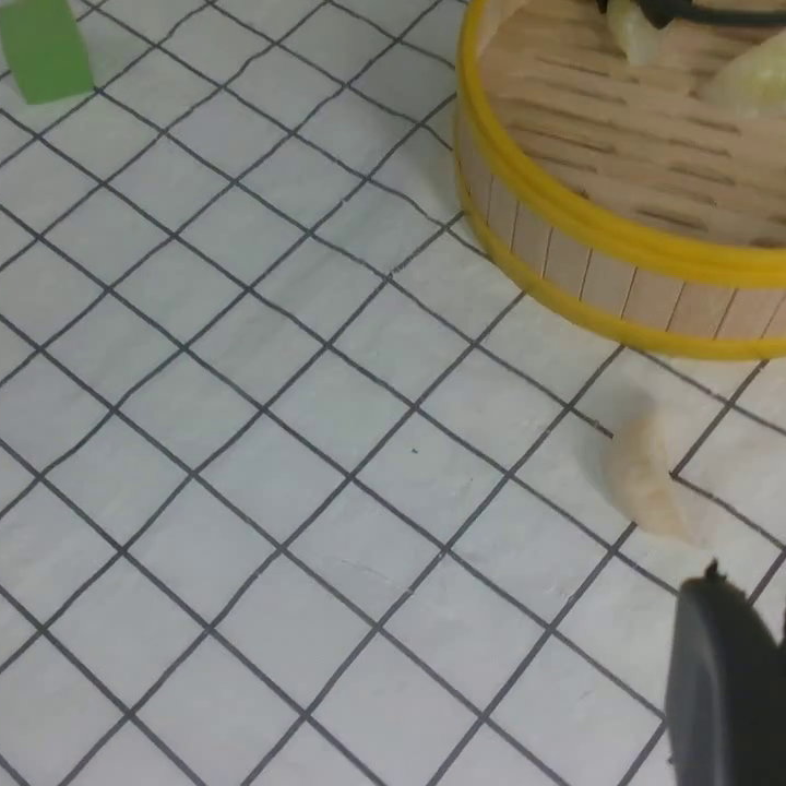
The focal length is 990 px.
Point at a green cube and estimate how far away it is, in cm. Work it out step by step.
Location: (42, 42)
Endpoints: (4, 58), (82, 38)
Apparent span = √((82 − 4)² + (58 − 38)²) = 81 px
Real span ≈ 3.9 cm
Distance from the camera = focal length × real span ÷ apparent span = 990 × 3.9 ÷ 81 = 47.7 cm
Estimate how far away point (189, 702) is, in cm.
36.0
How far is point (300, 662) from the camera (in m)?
0.36
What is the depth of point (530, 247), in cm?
40.9
